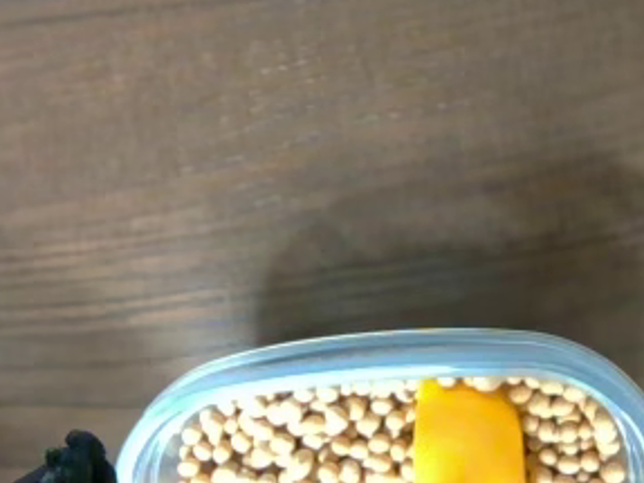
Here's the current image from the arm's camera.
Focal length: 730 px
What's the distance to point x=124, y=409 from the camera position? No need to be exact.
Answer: 31 centimeters.
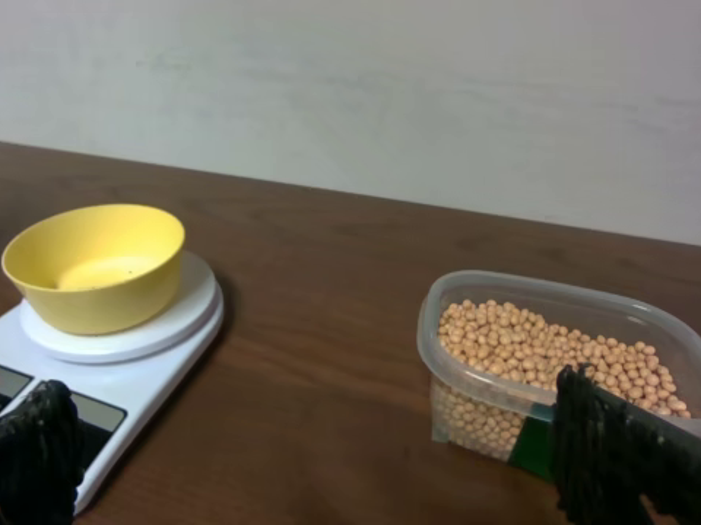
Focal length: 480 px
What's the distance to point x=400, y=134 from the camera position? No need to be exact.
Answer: 57 centimeters.
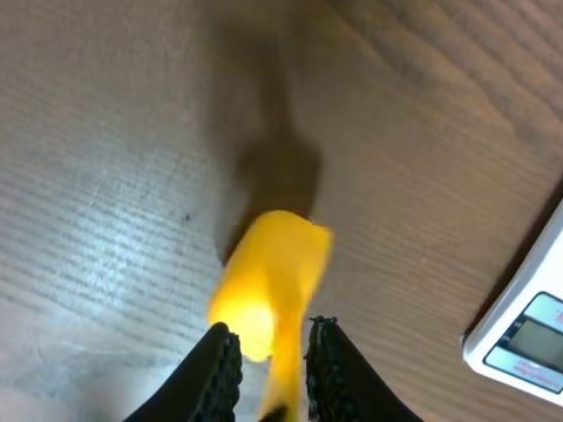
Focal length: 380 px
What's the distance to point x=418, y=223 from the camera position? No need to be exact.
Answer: 21 centimeters.
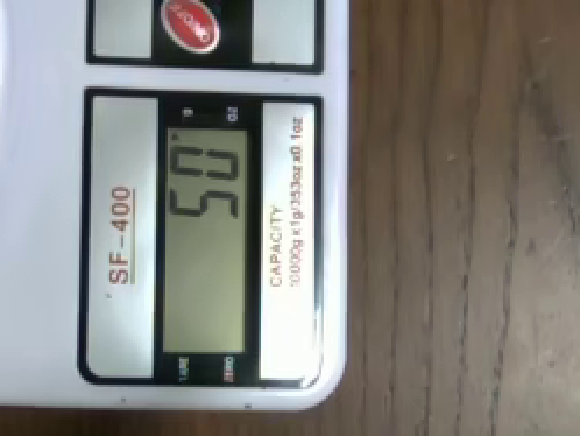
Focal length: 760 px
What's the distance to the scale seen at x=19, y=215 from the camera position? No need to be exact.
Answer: 17 centimeters.
